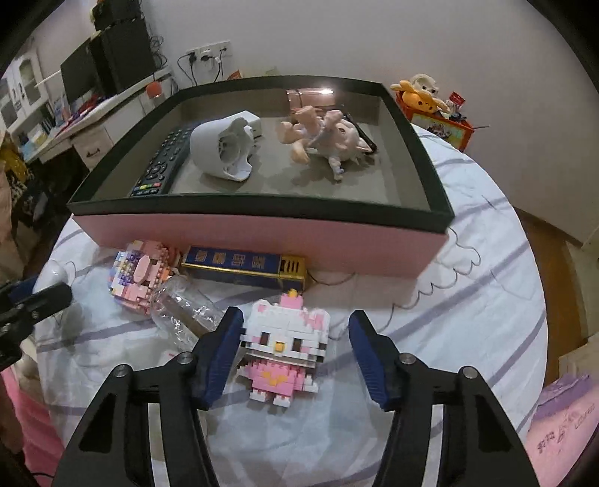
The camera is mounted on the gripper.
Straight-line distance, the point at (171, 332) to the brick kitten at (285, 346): 0.067 meters.
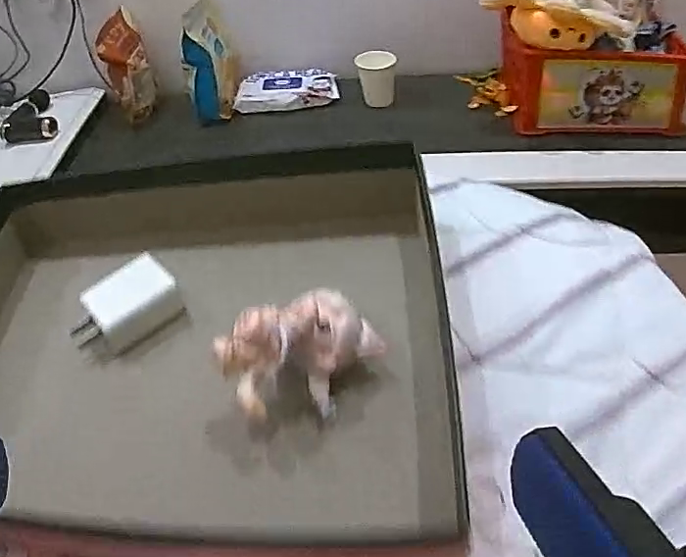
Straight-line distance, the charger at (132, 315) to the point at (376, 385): 0.138 meters.
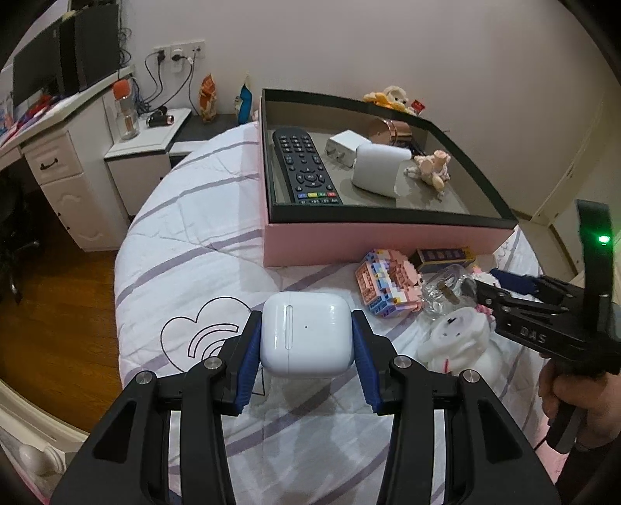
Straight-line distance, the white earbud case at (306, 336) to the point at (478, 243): 0.221 meters.
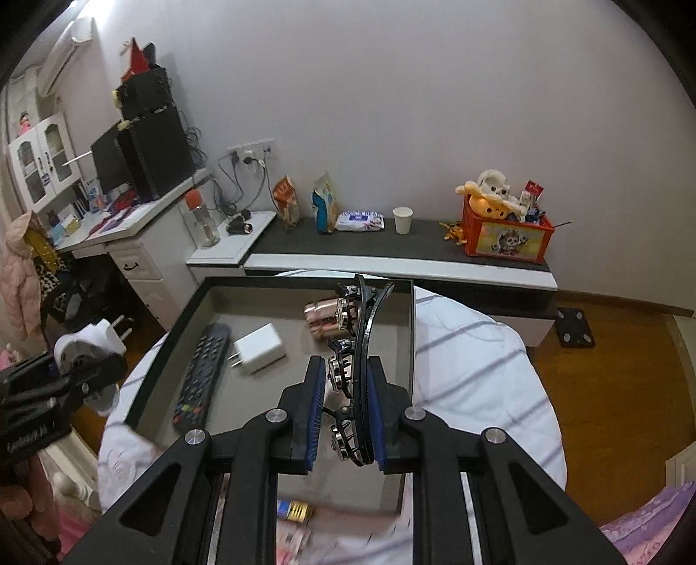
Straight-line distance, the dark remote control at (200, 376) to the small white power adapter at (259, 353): 0.082 meters.
